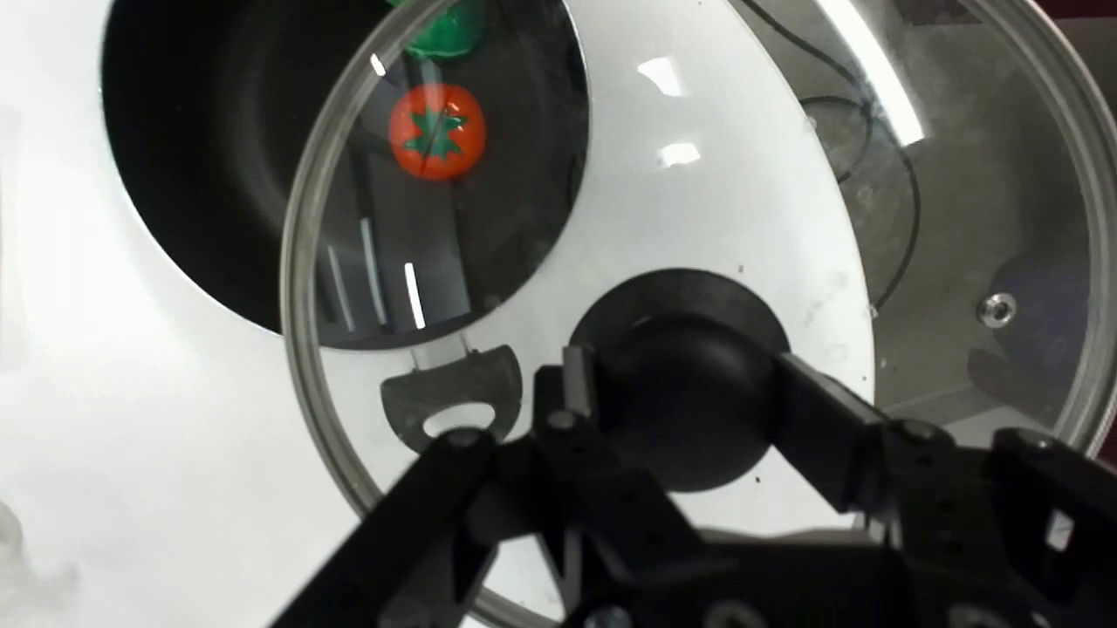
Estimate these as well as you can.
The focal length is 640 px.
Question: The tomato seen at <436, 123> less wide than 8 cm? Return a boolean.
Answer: True

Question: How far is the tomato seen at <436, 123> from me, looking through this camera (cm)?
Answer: 37.9 cm

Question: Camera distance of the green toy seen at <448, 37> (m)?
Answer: 0.366 m

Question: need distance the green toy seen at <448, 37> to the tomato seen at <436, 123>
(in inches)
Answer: 1.9 in

